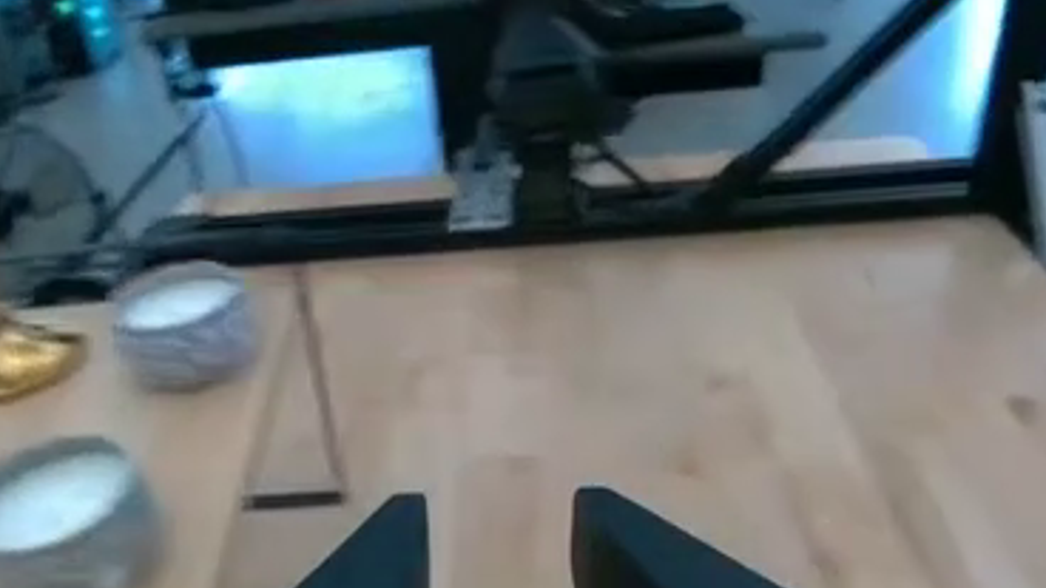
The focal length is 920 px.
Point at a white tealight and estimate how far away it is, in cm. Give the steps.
Pixel: (174, 305)
Opposite edges: (123, 317), (236, 289)
Size in pixels = sqrt((236 - 123)^2 + (317 - 289)^2) = 116 px
Physical size ≈ 5.0 cm
Depth = focal length * physical size / size in pixels = 920 * 5.0 / 116 = 39.7 cm
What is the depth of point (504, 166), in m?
0.902
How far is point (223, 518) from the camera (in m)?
0.330
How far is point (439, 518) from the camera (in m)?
0.529
